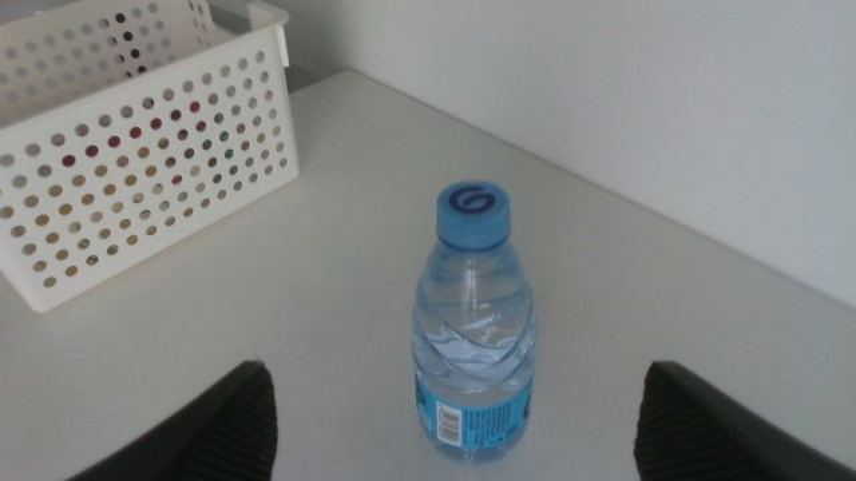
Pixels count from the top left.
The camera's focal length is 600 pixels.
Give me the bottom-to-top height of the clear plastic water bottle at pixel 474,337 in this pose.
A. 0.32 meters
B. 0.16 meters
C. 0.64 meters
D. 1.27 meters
B.
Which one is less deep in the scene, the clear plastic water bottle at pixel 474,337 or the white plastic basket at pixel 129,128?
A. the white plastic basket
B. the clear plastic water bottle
B.
